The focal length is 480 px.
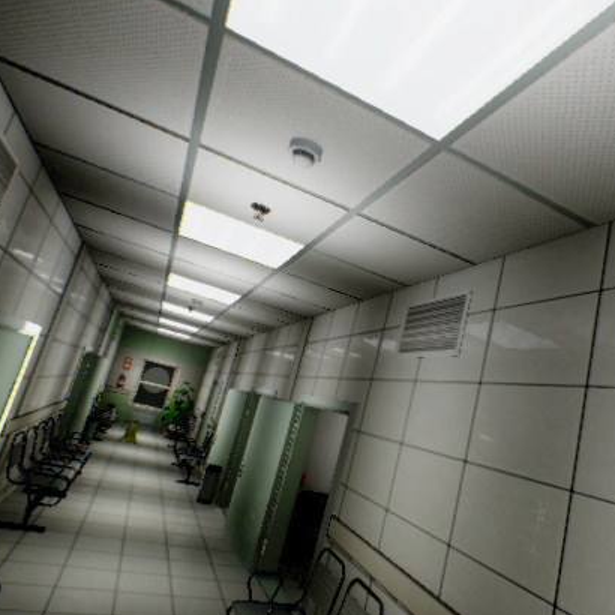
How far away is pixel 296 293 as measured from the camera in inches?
226

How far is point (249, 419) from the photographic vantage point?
898 centimetres

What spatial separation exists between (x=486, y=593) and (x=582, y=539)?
0.67 metres

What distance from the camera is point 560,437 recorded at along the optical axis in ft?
7.08

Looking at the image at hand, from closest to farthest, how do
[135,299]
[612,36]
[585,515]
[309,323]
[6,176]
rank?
[612,36] < [585,515] < [6,176] < [309,323] < [135,299]

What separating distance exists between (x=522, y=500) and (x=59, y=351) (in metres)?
6.60

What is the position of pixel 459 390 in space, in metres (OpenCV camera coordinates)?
(1.02, 0.56, 3.06)

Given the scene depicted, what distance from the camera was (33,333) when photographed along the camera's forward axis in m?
5.29

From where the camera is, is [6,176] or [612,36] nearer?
[612,36]

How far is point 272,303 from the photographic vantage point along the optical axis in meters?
6.77

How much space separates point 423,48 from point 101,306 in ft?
30.4

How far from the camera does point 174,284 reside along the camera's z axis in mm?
7320

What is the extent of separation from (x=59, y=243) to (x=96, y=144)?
227cm

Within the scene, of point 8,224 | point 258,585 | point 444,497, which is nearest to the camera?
point 444,497

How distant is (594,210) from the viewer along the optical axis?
2205mm

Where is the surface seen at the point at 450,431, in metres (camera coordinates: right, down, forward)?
(0.95, 0.81, 3.01)

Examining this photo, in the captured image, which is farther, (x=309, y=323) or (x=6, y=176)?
(x=309, y=323)

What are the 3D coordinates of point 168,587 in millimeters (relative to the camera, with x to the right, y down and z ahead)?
(-1349, 2814, 4968)

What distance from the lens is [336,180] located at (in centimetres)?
274

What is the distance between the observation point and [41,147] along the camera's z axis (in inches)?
142

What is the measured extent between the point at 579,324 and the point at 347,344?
3208 mm

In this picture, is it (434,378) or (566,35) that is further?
(434,378)

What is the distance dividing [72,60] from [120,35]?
43 centimetres
